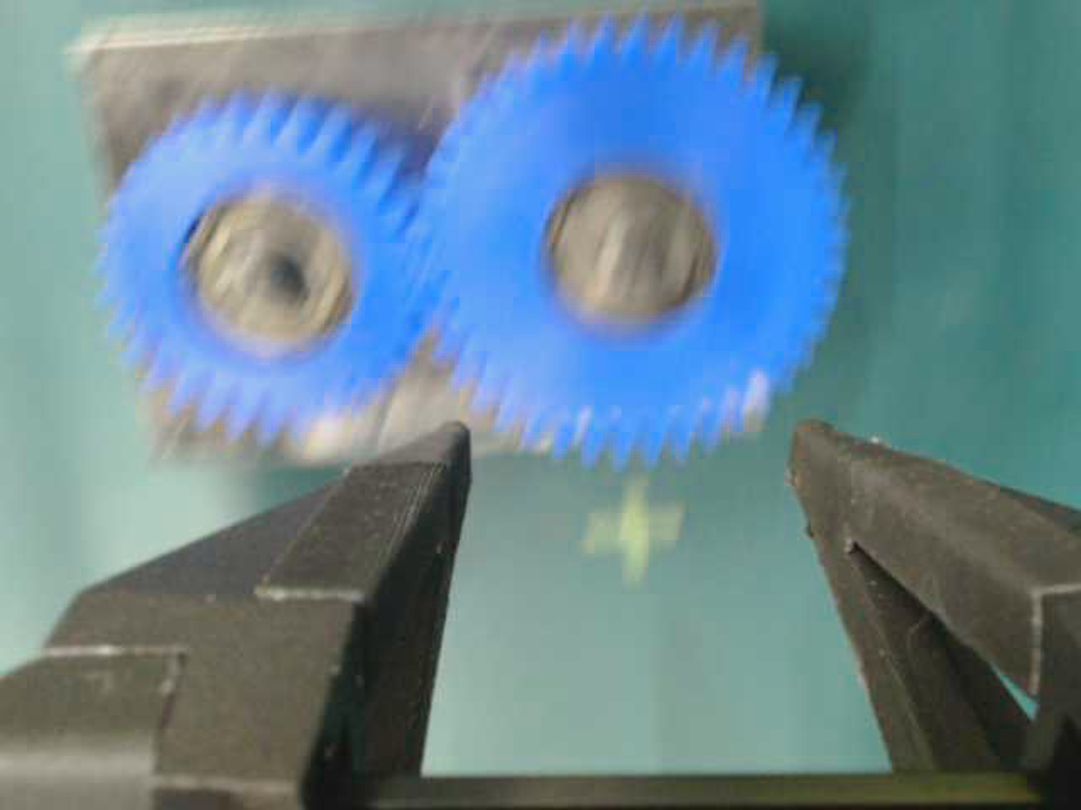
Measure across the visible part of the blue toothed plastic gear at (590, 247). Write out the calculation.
True span: about 7.9 cm
Opposite edges: (439, 271), (841, 209)
Apparent span = sqrt((841 - 439)^2 + (271 - 209)^2) = 407 px
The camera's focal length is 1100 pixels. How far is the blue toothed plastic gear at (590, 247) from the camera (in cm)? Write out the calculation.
Distance from the camera = focal length * true span / apparent span = 1100 * 7.9 / 407 = 21.4 cm
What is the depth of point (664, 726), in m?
0.323
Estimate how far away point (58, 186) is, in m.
0.274
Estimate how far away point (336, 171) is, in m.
0.209
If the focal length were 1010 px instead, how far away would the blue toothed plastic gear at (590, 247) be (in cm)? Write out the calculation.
Distance from the camera = focal length * true span / apparent span = 1010 * 7.9 / 407 = 19.6 cm
